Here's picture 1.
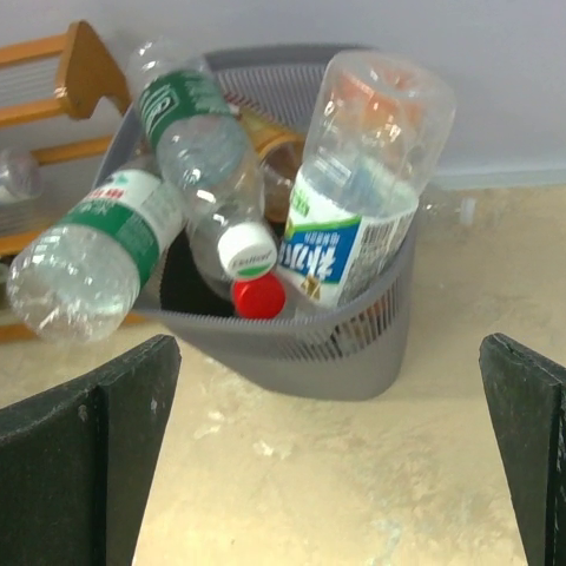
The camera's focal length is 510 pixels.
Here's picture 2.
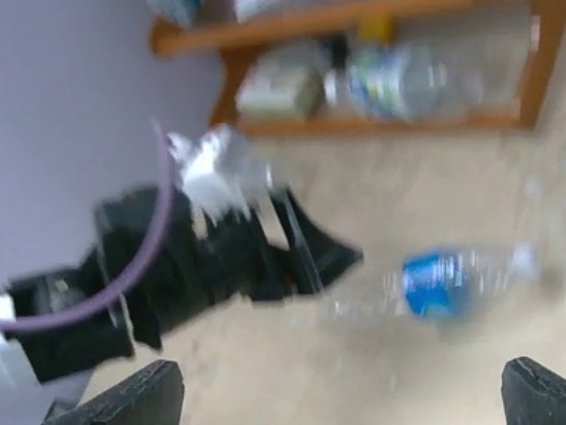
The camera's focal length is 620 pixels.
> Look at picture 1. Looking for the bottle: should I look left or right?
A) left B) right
A
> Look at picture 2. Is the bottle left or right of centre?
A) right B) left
A
